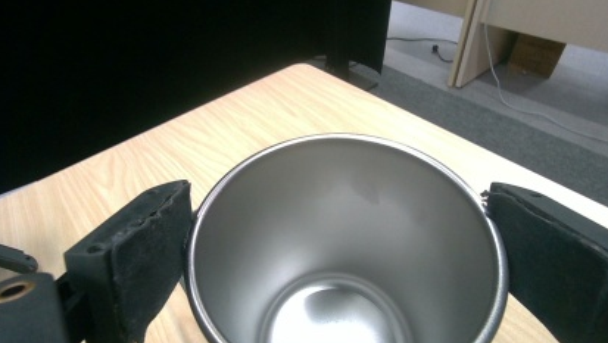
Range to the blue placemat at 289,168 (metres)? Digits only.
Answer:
not in frame
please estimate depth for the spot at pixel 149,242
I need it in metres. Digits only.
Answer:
0.069
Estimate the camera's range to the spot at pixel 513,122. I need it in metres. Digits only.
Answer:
1.388
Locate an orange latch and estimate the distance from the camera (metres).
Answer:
orange latch not found
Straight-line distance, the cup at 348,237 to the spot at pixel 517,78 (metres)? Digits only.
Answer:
1.921
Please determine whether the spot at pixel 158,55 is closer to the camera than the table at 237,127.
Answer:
no
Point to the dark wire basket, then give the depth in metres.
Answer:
not in this picture
